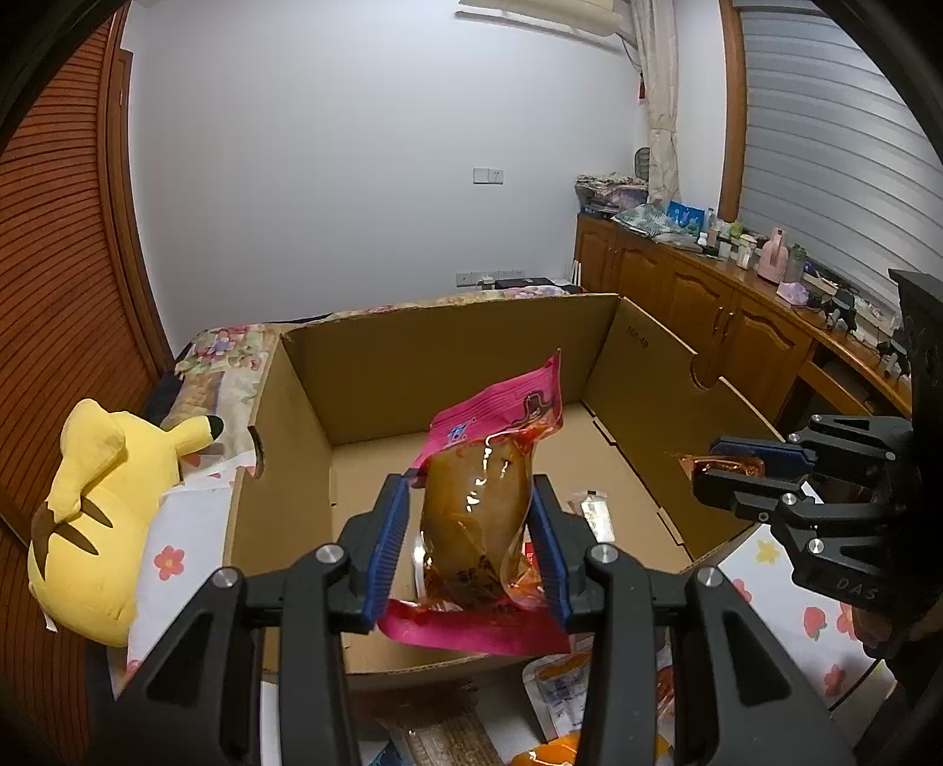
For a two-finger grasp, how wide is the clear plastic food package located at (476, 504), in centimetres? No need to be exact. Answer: 3 centimeters
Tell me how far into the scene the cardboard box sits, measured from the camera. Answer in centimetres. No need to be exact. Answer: 30 centimeters
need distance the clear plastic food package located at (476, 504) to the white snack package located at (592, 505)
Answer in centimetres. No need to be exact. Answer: 19 centimeters
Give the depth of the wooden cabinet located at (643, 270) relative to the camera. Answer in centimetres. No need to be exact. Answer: 155 centimeters
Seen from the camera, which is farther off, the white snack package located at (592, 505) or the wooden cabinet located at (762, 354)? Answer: the wooden cabinet
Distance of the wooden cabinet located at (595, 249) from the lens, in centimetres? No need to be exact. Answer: 188 centimeters
